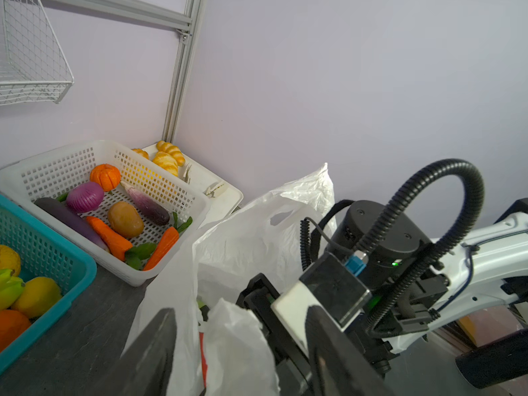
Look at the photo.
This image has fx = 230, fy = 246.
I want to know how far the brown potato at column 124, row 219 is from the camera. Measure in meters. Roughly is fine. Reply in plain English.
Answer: From the lens, the brown potato at column 124, row 219 is about 0.50 meters away.
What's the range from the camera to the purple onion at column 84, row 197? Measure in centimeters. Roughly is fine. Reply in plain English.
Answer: Measured from the camera, the purple onion at column 84, row 197 is 49 centimeters away.
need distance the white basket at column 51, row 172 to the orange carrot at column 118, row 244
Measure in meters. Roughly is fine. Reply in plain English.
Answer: The Euclidean distance from the white basket at column 51, row 172 to the orange carrot at column 118, row 244 measures 0.22 meters.
